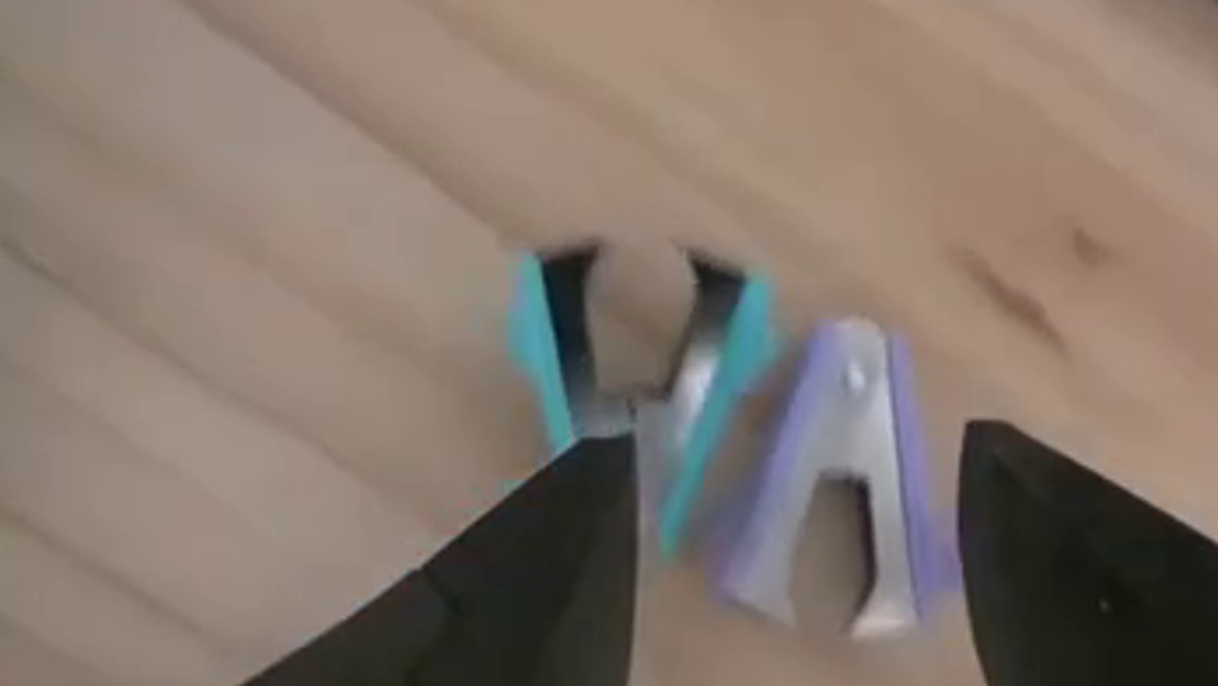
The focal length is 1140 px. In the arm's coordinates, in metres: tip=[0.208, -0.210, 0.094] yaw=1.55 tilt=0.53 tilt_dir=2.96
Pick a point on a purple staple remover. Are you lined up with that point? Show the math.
Purple staple remover: pixel (845, 439)
Spot straight below the gripper: (707, 470)
Error right in the picture ~ 0.026 m
Error up in the picture ~ 0.006 m
Picture right, in the arm's axes = (cos(yaw), sin(yaw)) = (cos(1.55), sin(1.55)) = (0.021, 1.000)
Picture up, in the arm's axes = (-sin(yaw), cos(yaw)) = (-1.000, 0.021)
Move = error right * picture right + error up * picture up = 0.026 * (0.021, 1.000) + 0.006 * (-1.000, 0.021) = (-0.005, 0.026) m
New position = tip + move = (0.208, -0.210) + (-0.005, 0.026) = (0.203, -0.184) m
Distance to move = sqrt((-0.005)**2 + 0.026**2) = 0.026 m
Lined up (within 0.02 m)? 0.026 >= 0.02, so no
